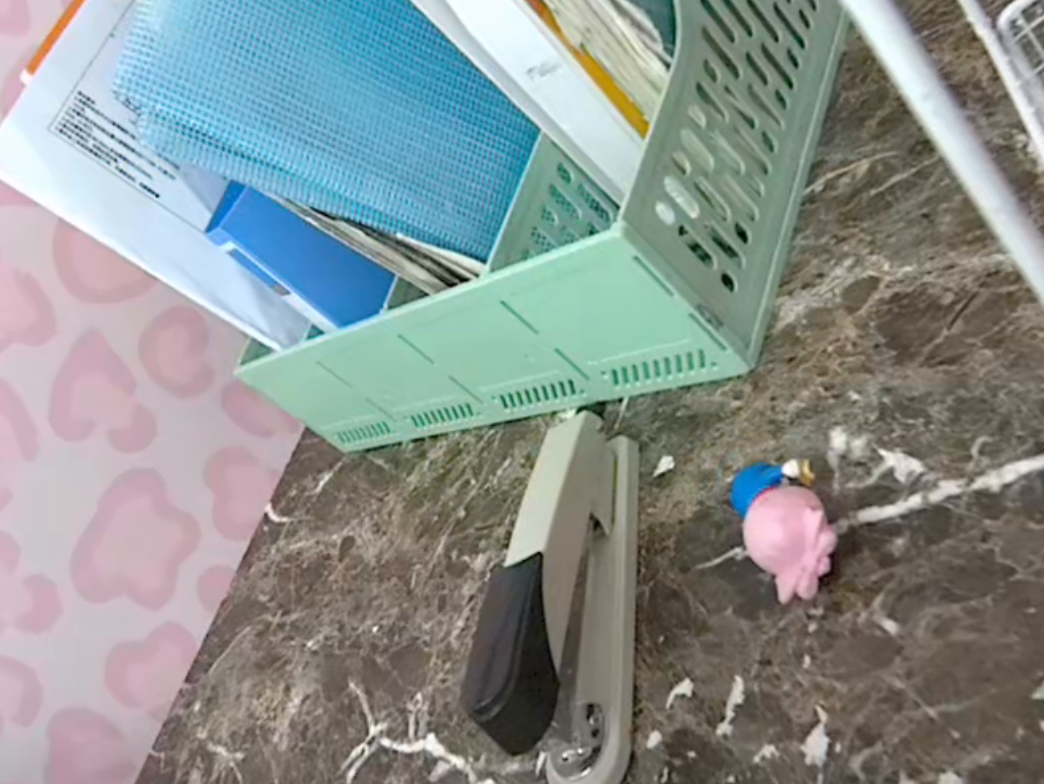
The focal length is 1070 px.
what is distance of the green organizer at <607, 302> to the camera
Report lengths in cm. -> ~43.9 cm.
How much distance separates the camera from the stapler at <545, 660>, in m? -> ~0.378 m.
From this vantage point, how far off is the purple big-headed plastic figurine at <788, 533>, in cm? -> ~35.7 cm.
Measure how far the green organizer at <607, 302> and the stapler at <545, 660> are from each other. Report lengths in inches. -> ~5.6 in.
